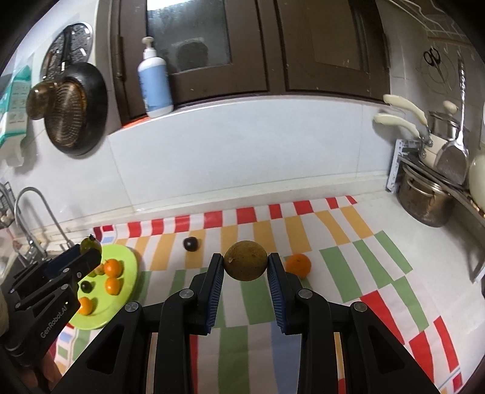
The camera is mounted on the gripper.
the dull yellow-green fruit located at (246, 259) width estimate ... 3 cm
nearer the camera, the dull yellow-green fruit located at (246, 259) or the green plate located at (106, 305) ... the dull yellow-green fruit
